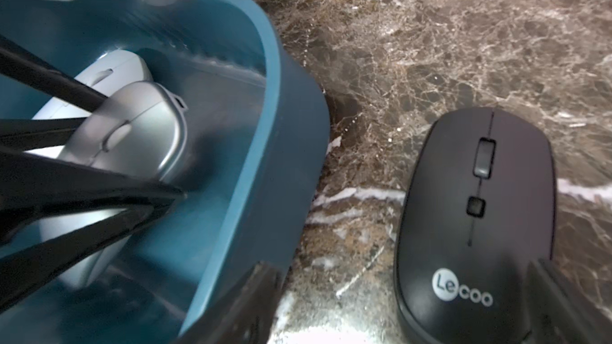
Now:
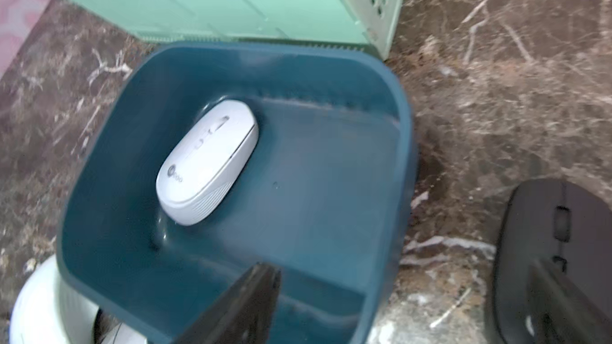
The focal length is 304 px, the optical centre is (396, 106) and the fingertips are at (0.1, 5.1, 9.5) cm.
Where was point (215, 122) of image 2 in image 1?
[93, 75]
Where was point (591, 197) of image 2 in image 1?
[527, 127]
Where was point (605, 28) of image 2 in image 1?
out of view
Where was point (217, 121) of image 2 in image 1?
[96, 74]
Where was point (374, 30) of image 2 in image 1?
out of view
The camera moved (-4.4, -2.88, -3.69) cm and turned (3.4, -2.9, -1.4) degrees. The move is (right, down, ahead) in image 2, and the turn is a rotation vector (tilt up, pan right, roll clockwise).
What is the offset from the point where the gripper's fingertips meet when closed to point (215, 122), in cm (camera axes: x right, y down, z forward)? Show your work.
Same point in image 1: (93, 75)
Lens distortion: small
Without the rotation = (93, 75) rotated by (-3.4, 2.9, 1.4) degrees = (124, 87)
Disparity in x = 124 - 215 = -91 px
Pixels from centre = 124 - 396 = -272 px
Depth = (focal length * move right - pixels from centre * move ahead) / disparity = (304 * (-4.4) - (-272) * (-3.69)) / (-91) = (-1337.6 - 1003.68) / (-91) = -2341.28 / (-91) = 25.7 cm
Right of the camera ≈ -15.4 cm
Down from the camera ≈ 1.2 cm
Offset = (right, down, depth) - fingertips = (-15.4, 1.2, 25.7) - (0.1, 5.1, 9.5) = (-15.5, -3.9, 16.2) cm
If I closed now, would that point be between the fingertips? no
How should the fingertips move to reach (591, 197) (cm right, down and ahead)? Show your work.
Same point in image 1: (527, 127)
Lens distortion: small, but non-square pixels can throw off triangulation
Depth by eye ≈ 16.2 cm
Right of the camera ≈ 10.4 cm
Down from the camera ≈ 4.5 cm
Offset = (right, down, depth) - fingertips = (10.4, 4.5, 16.2) - (0.1, 5.1, 9.5) = (10.3, -0.6, 6.7) cm
If I closed now, would that point be between the fingertips? no
